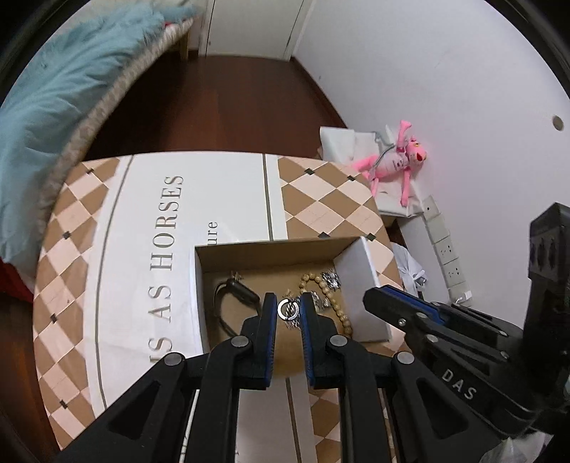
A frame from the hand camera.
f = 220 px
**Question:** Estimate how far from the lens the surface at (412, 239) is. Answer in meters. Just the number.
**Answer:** 0.816

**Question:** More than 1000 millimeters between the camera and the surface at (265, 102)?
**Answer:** yes

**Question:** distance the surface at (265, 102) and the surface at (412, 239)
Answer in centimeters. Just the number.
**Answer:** 119.6

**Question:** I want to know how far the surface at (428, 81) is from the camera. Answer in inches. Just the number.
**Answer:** 22.0

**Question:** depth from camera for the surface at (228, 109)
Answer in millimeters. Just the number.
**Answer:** 1088

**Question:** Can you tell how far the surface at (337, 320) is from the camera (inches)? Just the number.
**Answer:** 10.1

